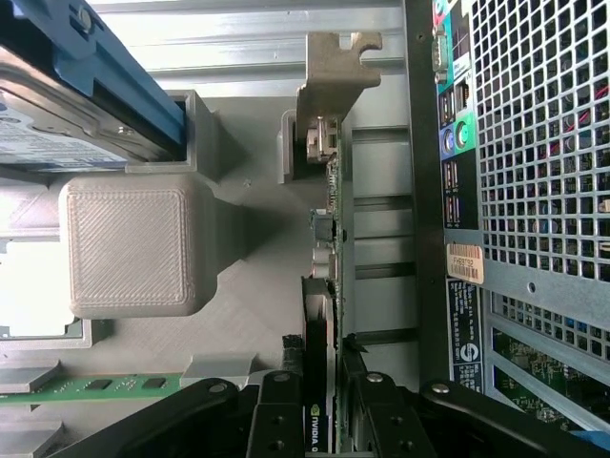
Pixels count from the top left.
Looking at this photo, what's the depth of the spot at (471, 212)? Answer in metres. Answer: 0.174 metres
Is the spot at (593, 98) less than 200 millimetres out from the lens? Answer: yes
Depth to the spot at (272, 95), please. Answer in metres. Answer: 0.217 metres
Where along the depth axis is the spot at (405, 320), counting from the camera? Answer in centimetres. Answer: 22.2 centimetres
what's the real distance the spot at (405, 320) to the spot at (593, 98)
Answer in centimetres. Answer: 15.0 centimetres
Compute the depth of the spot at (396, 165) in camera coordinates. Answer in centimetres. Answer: 22.0 centimetres
